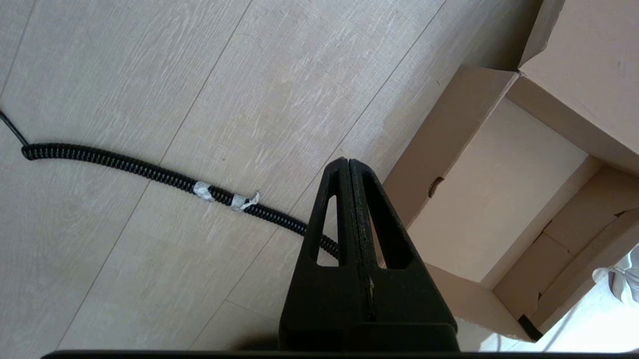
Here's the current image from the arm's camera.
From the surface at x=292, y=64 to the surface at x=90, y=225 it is 40.8 cm.
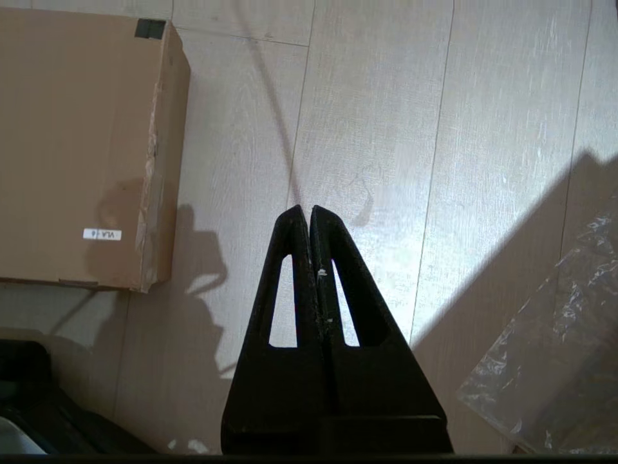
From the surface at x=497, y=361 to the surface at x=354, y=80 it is 45.0 cm.
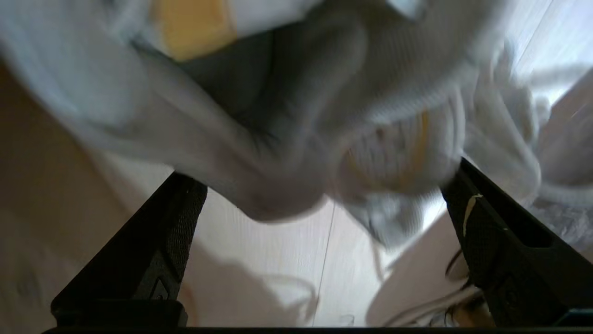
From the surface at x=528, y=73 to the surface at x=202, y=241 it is 38.7 cm.
